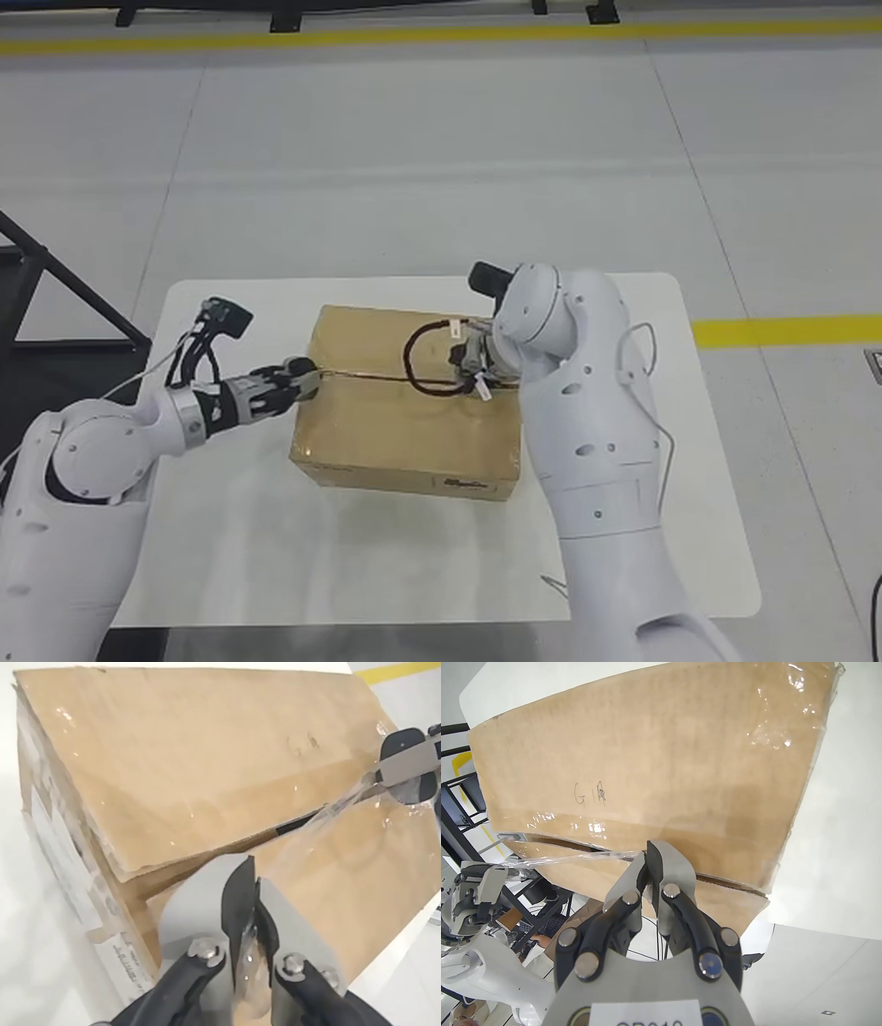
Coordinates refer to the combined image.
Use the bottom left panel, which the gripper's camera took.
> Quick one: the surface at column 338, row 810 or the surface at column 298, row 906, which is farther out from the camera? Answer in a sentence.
I'd go with the surface at column 338, row 810.
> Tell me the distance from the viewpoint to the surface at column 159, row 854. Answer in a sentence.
It's 15.5 cm away.
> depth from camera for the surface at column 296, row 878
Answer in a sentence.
It's about 19.9 cm away.
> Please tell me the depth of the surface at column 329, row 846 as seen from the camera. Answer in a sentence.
It's roughly 22.5 cm from the lens.
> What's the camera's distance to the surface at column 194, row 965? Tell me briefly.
Close to 8.5 cm.
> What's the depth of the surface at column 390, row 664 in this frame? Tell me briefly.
Estimated at 215.0 cm.
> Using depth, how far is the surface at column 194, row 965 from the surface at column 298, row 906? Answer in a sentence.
I get 12.3 cm.
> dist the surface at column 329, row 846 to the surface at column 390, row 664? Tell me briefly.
Best guess: 250.5 cm.
